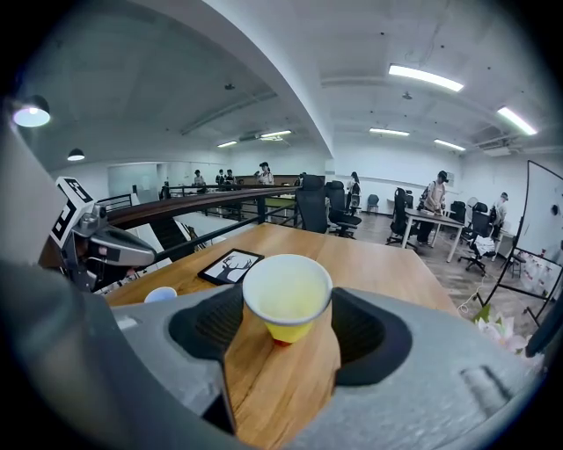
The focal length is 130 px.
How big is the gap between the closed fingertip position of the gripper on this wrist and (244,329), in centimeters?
24.0

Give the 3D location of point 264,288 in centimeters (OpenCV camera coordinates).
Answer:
(-1.7, 5.8, 10.3)

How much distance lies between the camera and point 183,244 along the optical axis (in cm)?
57.0

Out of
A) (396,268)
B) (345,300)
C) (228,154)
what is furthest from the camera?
(228,154)

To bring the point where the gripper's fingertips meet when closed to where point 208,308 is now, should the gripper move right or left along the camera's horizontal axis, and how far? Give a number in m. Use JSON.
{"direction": "left", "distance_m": 0.031}

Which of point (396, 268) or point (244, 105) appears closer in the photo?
point (396, 268)

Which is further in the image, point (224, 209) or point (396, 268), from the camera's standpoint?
point (224, 209)

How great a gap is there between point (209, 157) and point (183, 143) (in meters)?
1.431

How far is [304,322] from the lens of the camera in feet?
0.239

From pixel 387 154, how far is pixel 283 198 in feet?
15.646

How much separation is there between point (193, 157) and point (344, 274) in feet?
23.387

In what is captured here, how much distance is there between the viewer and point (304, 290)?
0.103 metres

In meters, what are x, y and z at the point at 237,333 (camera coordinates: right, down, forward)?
(-0.100, 0.241, 0.222)

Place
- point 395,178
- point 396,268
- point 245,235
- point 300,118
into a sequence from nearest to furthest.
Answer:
point 396,268, point 245,235, point 300,118, point 395,178

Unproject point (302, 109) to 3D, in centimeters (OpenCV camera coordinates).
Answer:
(24.8, -162.1, 159.7)

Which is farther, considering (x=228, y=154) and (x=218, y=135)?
(x=228, y=154)

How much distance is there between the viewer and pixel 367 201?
489.4 centimetres

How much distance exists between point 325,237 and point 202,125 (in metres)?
5.800

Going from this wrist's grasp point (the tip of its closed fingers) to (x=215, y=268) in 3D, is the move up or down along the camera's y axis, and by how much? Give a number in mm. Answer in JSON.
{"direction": "down", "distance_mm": 116}

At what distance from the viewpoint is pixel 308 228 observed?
1.283 meters

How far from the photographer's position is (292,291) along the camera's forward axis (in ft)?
0.346

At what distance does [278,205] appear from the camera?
2.517 meters

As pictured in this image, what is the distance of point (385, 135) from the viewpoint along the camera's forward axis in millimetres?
3863

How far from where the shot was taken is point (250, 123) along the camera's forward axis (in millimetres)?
4267

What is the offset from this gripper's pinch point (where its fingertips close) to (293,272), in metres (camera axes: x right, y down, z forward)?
(0.014, -0.008, 0.003)

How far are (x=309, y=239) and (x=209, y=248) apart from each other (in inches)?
20.13

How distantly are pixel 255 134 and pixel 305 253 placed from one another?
5.611 m
